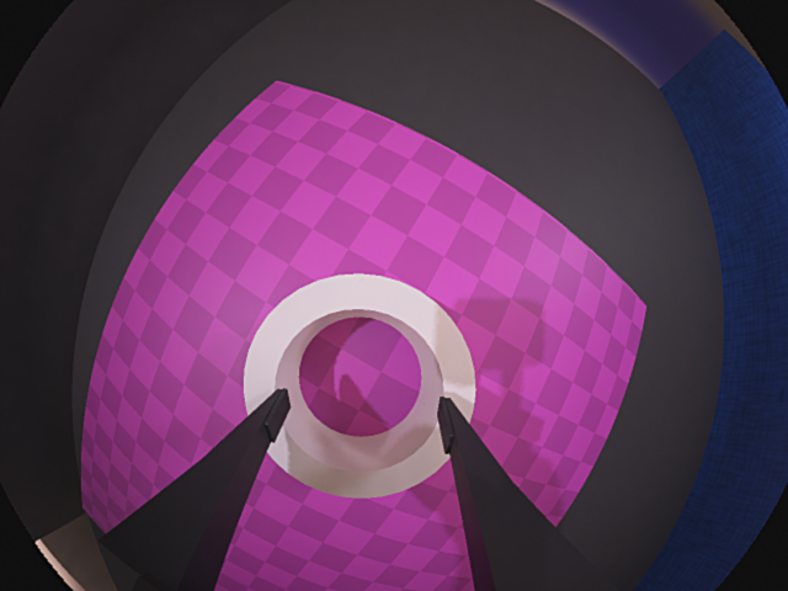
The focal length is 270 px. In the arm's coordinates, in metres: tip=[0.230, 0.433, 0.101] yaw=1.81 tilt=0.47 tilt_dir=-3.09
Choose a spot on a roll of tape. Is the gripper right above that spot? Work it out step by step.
Roll of tape: pixel (334, 450)
Spot straight below the gripper: (362, 383)
Gap right in the picture ≈ -0.015 m
Gap up in the picture ≈ -0.032 m
Picture right, in the arm's axes = (cos(yaw), sin(yaw)) = (cos(1.81), sin(1.81)) = (-0.237, 0.972)
Picture up, in the arm's axes = (-sin(yaw), cos(yaw)) = (-0.972, -0.237)
Move = gap right * picture right + gap up * picture up = -0.015 * (-0.237, 0.972) + (-0.032) * (-0.972, -0.237) = (0.035, -0.007) m
Goal = tip + move = (0.230, 0.433) + (0.035, -0.007) = (0.265, 0.426) m
Length of the move = sqrt(0.035^2 + (-0.007)^2) = 0.036 m
Lined up (within 0.02 m)? 0.036 >= 0.02, so no
